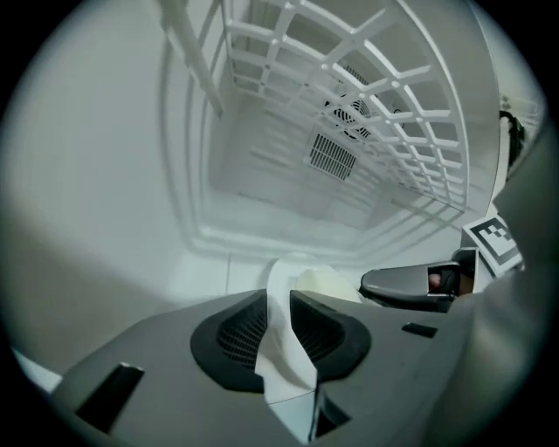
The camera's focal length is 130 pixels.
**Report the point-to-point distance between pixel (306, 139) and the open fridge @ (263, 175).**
Roughly 3.3 inches in a straight line.

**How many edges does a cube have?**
A cube has 12 edges.

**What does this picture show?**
It shows a wide-angle view from a gripper reaching into a white, fridge-like compartment with a lattice rack, while holding something white.

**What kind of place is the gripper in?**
It is inside a pale, smooth-walled compartment that looks like the inside of a fridge or freezer.

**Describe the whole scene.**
A fisheye camera looks past a grey gripper with black ribbed pads into a mostly empty white compartment. A white lattice rack runs across the upper part, and there are vent grilles on the far wall. On the right, part of another grey device with a black-and-white square marker can be seen.

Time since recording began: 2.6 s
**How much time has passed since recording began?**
2.6 seconds have passed since recording began.

